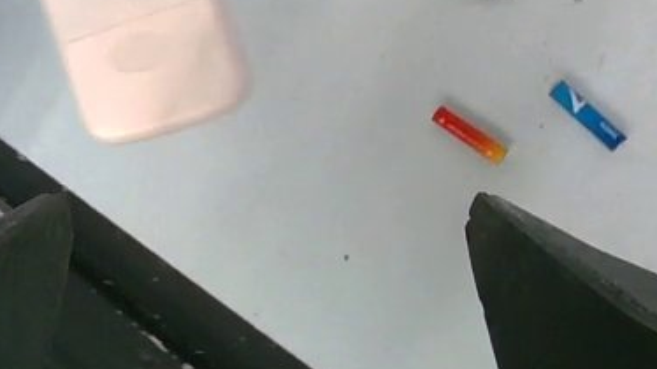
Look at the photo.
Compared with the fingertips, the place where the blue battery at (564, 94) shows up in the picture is higher.
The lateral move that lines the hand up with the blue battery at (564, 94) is 15 centimeters right.
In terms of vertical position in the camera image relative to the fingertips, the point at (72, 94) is further up.
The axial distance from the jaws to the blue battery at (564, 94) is 16 centimeters.
